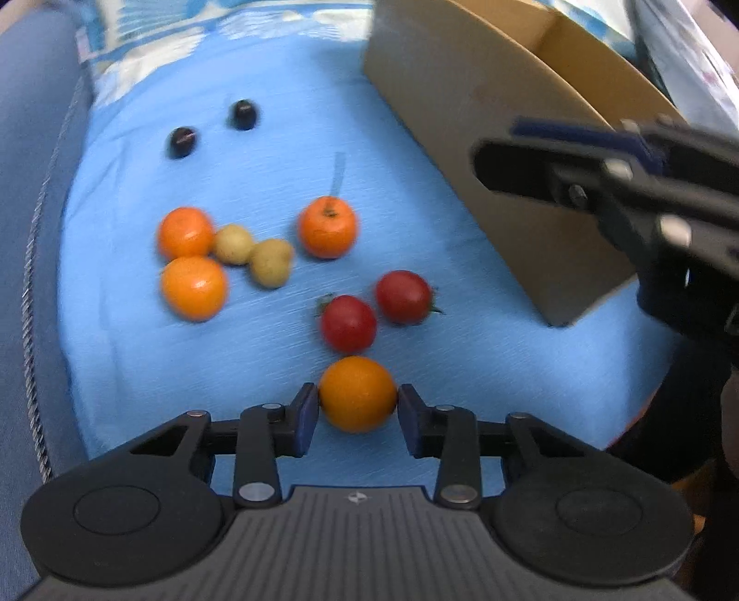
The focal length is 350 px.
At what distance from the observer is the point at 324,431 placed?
0.568 ft

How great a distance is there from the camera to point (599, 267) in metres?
0.163

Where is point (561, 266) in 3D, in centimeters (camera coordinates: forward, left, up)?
(19.0, -12.8, 2.7)

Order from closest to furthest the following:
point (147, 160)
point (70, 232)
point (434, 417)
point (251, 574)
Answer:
point (251, 574)
point (434, 417)
point (70, 232)
point (147, 160)

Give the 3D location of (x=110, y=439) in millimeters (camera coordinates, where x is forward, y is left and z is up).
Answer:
(123, 119, -62)

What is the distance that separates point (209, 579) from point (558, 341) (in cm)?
24.1

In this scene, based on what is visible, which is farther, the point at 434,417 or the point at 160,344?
the point at 160,344

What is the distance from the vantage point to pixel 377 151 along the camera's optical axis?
26.9cm

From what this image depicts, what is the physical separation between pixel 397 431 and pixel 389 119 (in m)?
0.271

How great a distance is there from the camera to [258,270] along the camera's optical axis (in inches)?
7.49

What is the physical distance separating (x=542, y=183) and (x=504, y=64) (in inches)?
5.83

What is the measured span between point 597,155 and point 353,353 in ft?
0.484

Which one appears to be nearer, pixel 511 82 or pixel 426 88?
pixel 511 82

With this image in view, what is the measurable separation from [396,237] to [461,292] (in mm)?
58

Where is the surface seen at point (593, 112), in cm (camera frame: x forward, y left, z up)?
(12.7, -12.2, 10.3)

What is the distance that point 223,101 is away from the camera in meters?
0.273

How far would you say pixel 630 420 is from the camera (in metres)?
0.193

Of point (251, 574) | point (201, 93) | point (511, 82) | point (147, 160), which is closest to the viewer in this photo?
point (251, 574)

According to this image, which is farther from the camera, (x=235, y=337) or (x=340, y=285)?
(x=340, y=285)

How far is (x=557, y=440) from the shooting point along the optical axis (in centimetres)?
7.6

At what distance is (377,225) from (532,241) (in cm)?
10.8

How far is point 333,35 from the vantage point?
34.4 cm

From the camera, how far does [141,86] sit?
0.897ft
